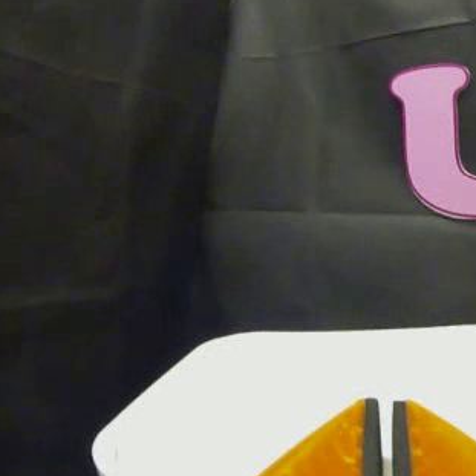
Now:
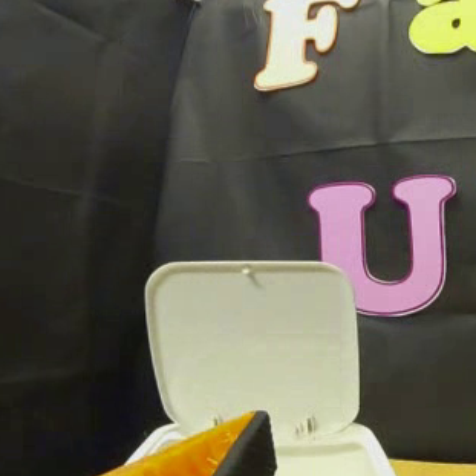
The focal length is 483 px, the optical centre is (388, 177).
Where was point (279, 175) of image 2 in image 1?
[355, 62]
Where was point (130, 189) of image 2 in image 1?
[186, 86]
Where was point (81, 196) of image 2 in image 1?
[128, 88]
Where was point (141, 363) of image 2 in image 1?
[194, 284]
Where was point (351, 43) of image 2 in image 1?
out of view
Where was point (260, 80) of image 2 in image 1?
out of view
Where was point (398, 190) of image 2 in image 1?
out of view
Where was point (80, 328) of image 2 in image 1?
[122, 240]
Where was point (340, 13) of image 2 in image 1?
out of view
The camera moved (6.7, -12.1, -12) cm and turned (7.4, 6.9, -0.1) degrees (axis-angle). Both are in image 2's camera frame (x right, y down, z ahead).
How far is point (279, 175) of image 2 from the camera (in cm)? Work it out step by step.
Match in image 1: (355, 62)
Lens distortion: too large to triangulate
Depth by eye ≈ 102.4 cm
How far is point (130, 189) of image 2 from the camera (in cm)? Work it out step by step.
Match in image 1: (186, 86)
Lens distortion: too large to triangulate
Depth by eye ≈ 95.4 cm
